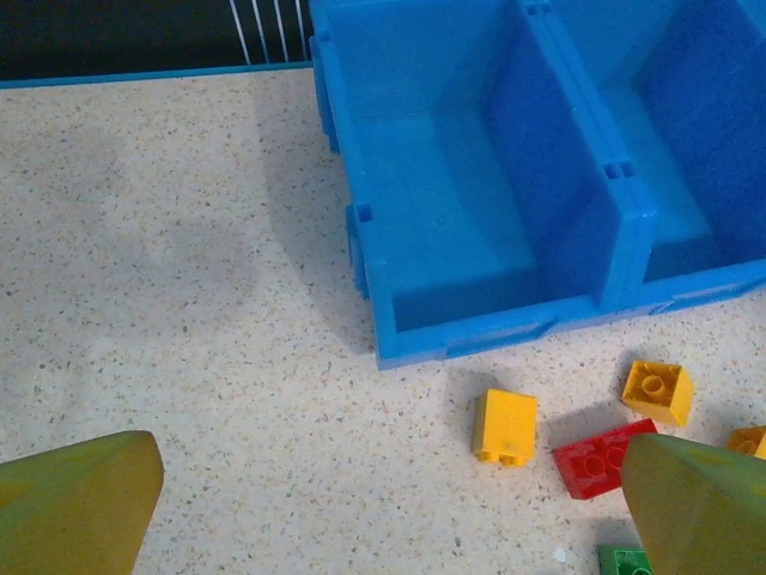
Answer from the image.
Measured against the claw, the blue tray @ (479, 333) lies right.
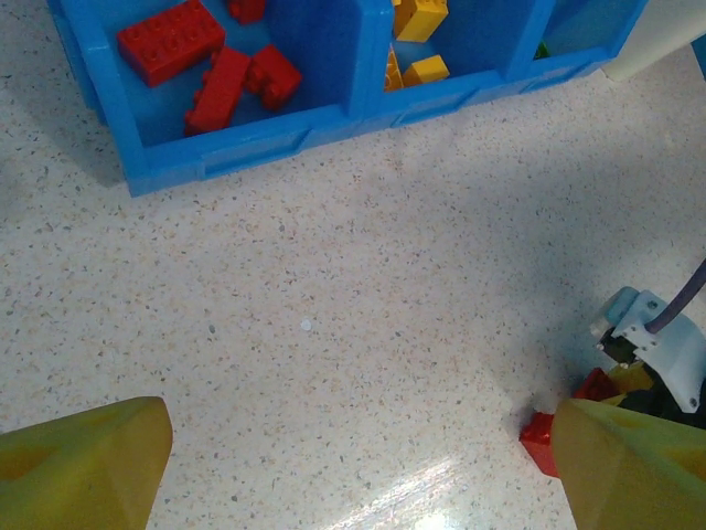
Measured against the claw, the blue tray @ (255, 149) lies left.
